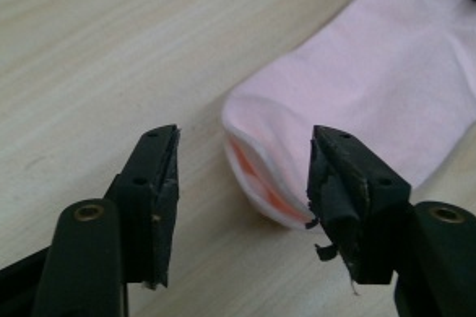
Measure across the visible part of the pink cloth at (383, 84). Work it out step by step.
True size ≈ 8.4 cm
Endpoints: (332, 21), (444, 158)
Apparent size = √((444 - 332)² + (158 - 21)²) = 177 px
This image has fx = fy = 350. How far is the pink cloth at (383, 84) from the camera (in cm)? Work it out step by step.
Depth = focal length · true size / apparent size = 350 · 8.4 / 177 = 16.6 cm
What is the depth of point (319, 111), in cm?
16.0
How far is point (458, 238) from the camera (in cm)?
6.2
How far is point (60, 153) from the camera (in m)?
0.150
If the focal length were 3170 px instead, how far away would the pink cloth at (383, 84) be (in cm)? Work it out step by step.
Depth = focal length · true size / apparent size = 3170 · 8.4 / 177 = 150.4 cm
